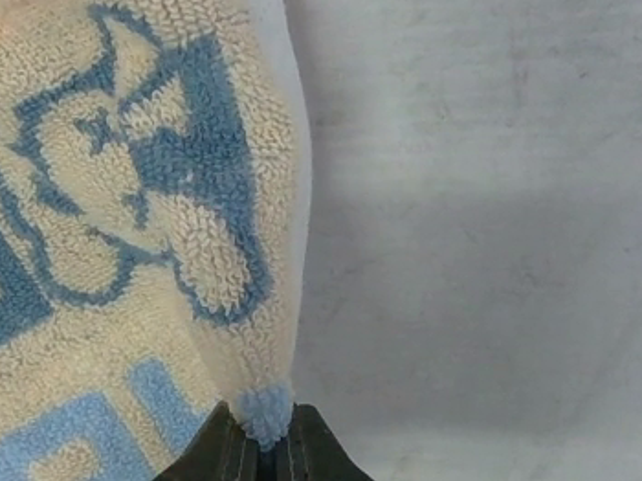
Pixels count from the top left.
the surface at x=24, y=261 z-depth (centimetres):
15.0
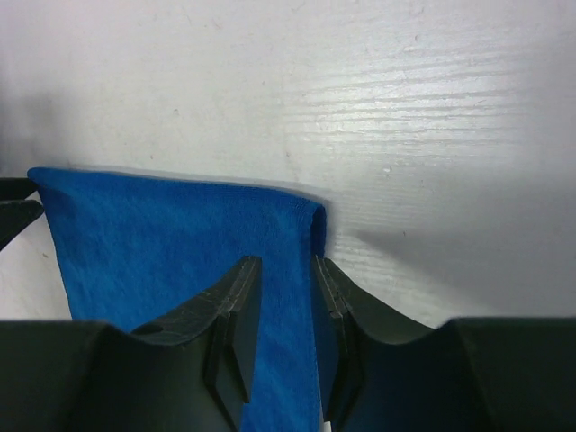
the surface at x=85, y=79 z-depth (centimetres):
25.8
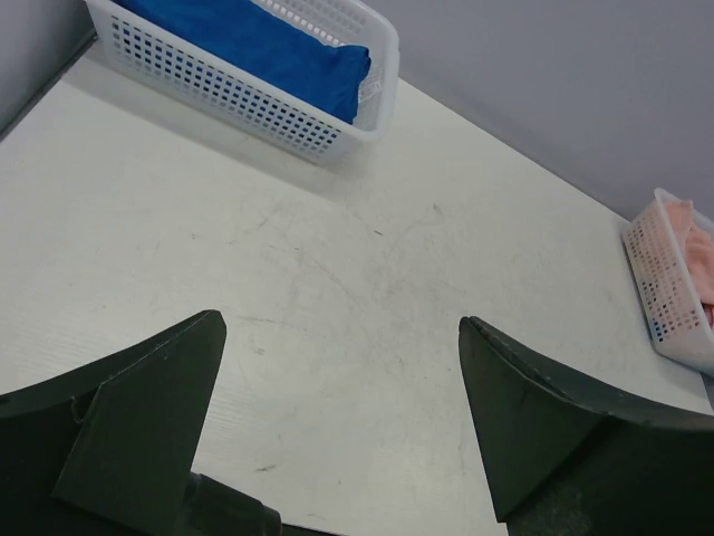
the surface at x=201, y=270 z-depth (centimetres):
43.6
